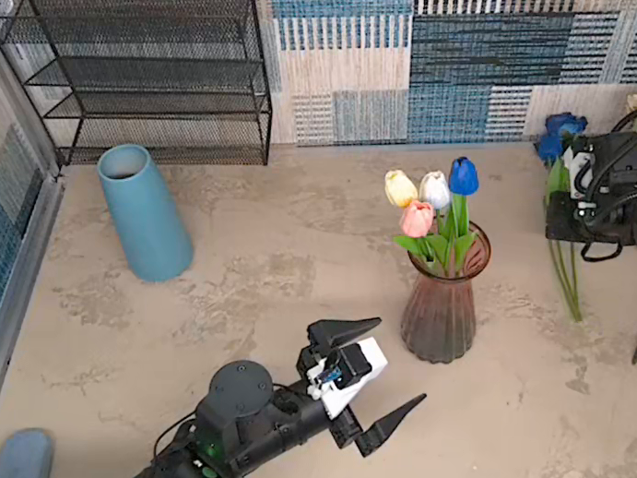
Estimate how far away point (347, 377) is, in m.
0.630
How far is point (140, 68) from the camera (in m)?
1.136
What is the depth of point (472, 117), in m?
1.255
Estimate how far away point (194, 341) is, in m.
0.999
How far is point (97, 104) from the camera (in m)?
1.164
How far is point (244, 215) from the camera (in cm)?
115.3
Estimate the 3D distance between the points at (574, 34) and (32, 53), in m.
0.864
